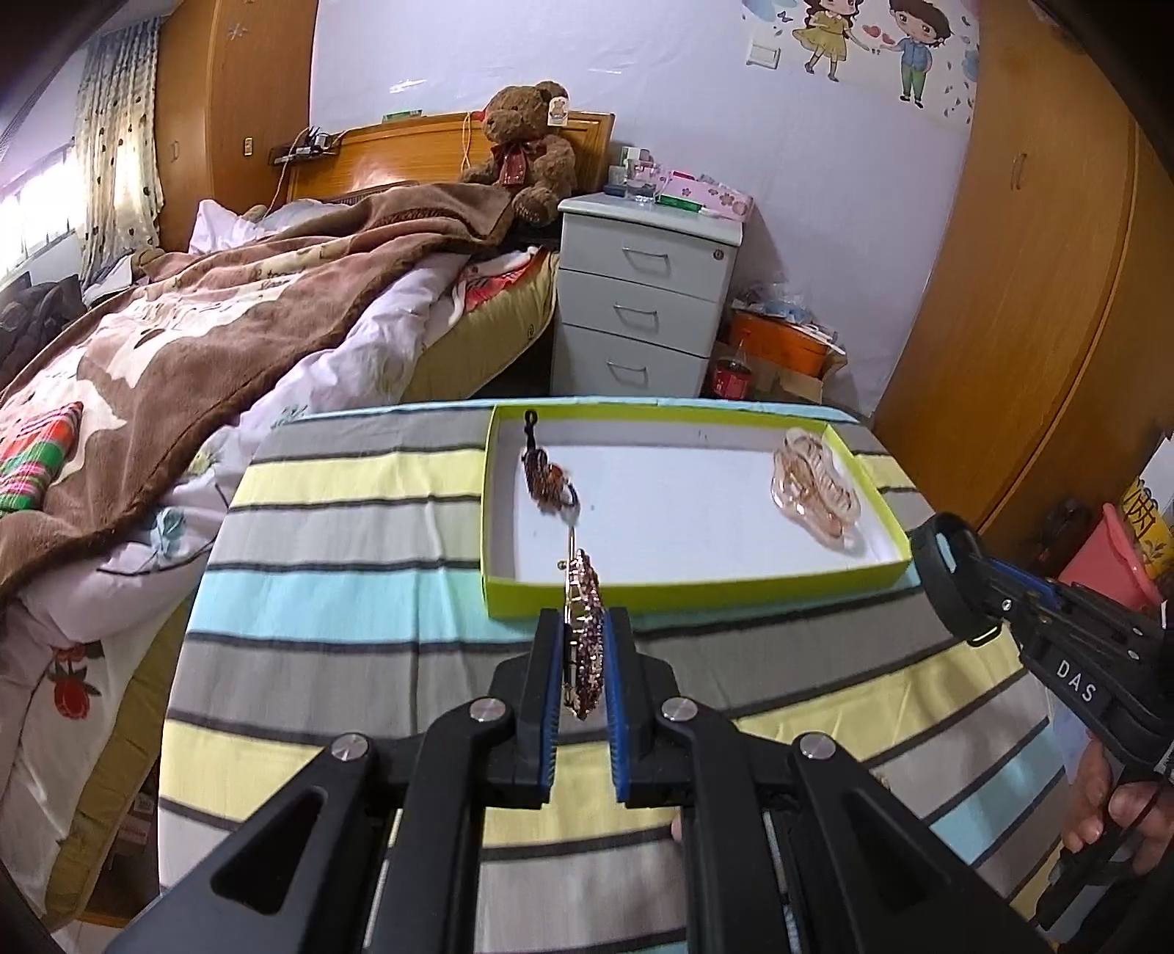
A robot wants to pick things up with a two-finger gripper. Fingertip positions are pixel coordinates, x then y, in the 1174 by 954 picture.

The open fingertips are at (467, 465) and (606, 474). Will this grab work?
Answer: No

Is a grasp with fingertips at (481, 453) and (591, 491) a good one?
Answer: No

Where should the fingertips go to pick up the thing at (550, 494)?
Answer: [[517, 429], [578, 511]]

